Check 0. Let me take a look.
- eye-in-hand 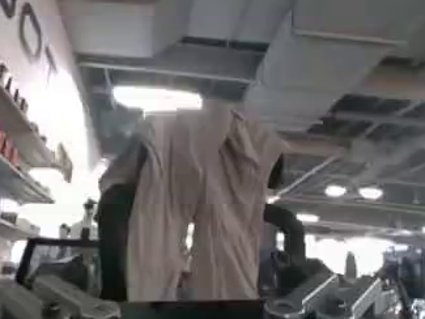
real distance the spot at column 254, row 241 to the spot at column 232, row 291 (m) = 0.109
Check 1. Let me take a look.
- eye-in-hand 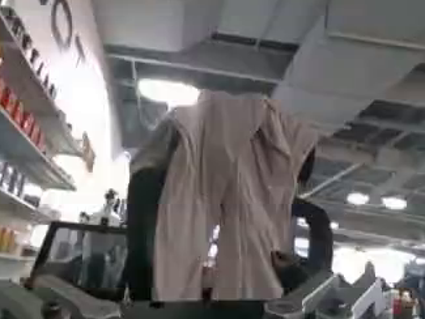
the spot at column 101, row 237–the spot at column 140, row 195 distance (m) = 1.168
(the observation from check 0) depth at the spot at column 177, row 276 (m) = 0.813
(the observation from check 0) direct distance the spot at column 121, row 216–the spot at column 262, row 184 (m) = 0.299
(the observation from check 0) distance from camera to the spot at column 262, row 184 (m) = 0.914
